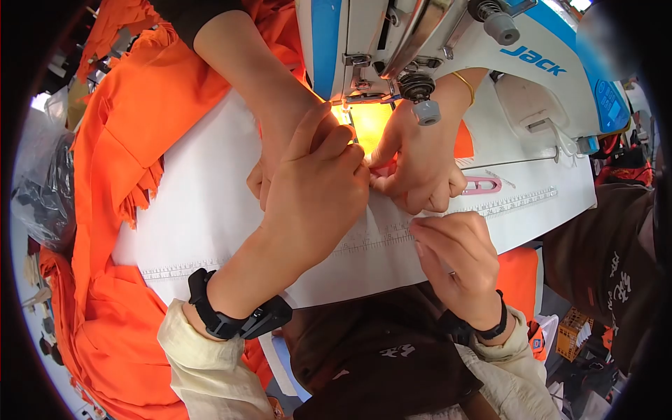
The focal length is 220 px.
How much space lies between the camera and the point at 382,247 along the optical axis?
24.3cm

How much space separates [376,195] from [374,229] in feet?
0.13

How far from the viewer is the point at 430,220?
0.18 m

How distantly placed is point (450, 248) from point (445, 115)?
0.11 meters

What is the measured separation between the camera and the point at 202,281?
0.16m

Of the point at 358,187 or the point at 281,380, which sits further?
the point at 281,380

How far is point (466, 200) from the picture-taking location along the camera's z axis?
0.795ft

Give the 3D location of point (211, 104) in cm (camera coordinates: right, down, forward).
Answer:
(-16.5, -14.8, 21.0)

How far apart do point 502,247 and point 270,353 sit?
24.12 inches

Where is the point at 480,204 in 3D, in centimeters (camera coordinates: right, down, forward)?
(18.6, -2.0, 24.3)

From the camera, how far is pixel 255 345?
638 mm

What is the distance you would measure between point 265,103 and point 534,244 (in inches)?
33.03

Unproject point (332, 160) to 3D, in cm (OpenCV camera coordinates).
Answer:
(-0.6, -4.3, 15.4)

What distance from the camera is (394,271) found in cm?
24.2

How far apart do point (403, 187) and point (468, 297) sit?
0.12 meters

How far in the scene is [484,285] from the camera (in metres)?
0.14

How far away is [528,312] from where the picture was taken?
49.6cm

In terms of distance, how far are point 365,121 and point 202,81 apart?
0.23 m

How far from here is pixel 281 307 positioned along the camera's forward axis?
0.676 ft
